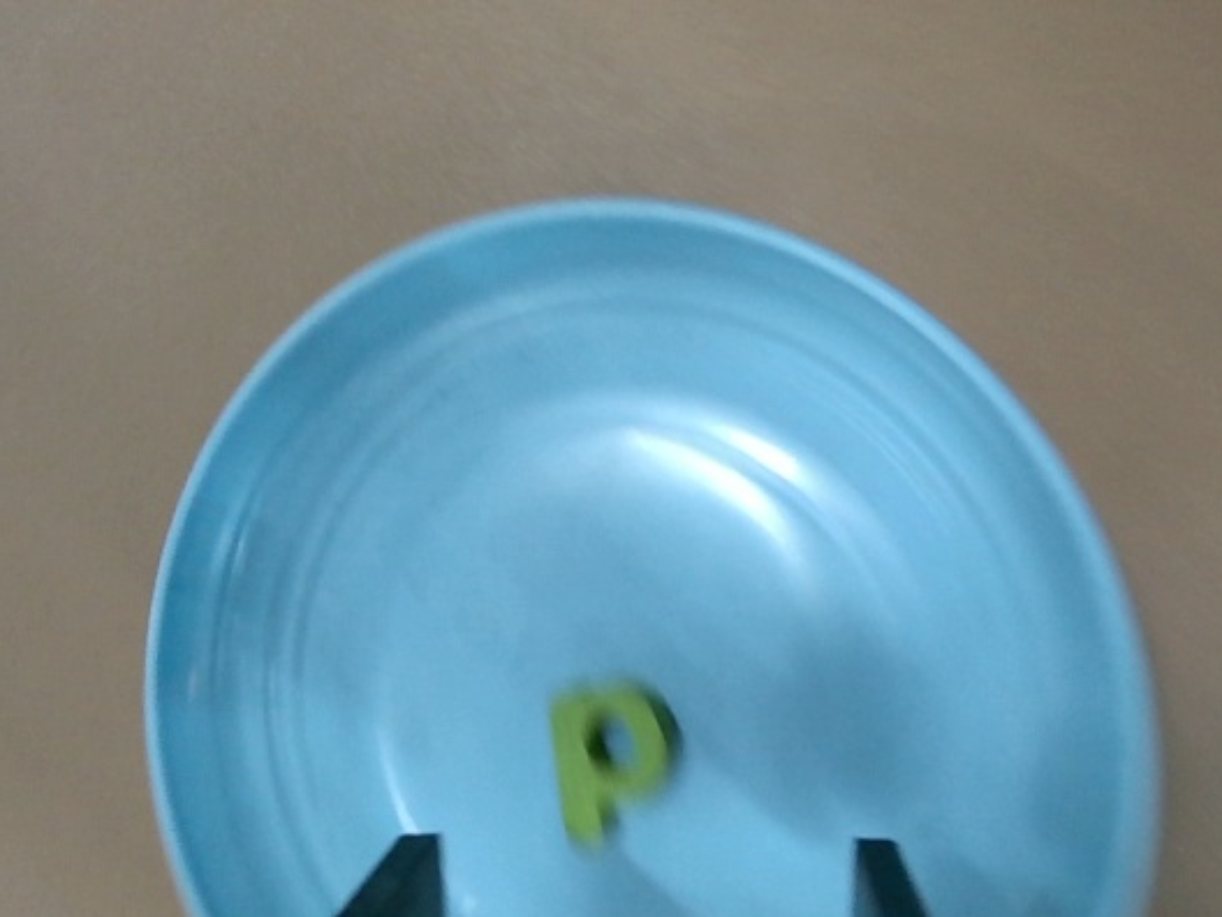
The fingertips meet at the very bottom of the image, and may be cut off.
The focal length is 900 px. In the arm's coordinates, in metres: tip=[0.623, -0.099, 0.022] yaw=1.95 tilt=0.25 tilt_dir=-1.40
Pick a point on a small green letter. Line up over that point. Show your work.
Small green letter: pixel (598, 776)
Spot straight below the gripper: (678, 860)
Offset right in the picture ≈ -0.015 m
Offset up in the picture ≈ 0.018 m
Picture right, in the arm's axes = (cos(yaw), sin(yaw)) = (cos(1.95), sin(1.95)) = (-0.370, 0.929)
Picture up, in the arm's axes = (-sin(yaw), cos(yaw)) = (-0.929, -0.370)
Move = offset right · picture right + offset up · picture up = -0.015 · (-0.370, 0.929) + 0.018 · (-0.929, -0.370) = (-0.011, -0.021) m
New position = tip + move = (0.623, -0.099) + (-0.011, -0.021) = (0.612, -0.120) m
Distance to move = √((-0.011)² + (-0.021)²) = 0.024 m
Already lined up (within 0.02 m)? 0.024 ≥ 0.02, so no
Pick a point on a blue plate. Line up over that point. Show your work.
Blue plate: pixel (589, 441)
Spot straight below the gripper: (678, 860)
Offset right in the picture ≈ -0.017 m
Offset up in the picture ≈ 0.087 m
Picture right, in the arm's axes = (cos(yaw), sin(yaw)) = (cos(1.95), sin(1.95)) = (-0.370, 0.929)
Picture up, in the arm's axes = (-sin(yaw), cos(yaw)) = (-0.929, -0.370)
Move = offset right · picture right + offset up · picture up = -0.017 · (-0.370, 0.929) + 0.087 · (-0.929, -0.370) = (-0.075, -0.048) m
New position = tip + move = (0.623, -0.099) + (-0.075, -0.048) = (0.548, -0.147) m
Distance to move = √((-0.075)² + (-0.048)²) = 0.089 m
Already lined up (within 0.02 m)? 0.089 ≥ 0.02, so no
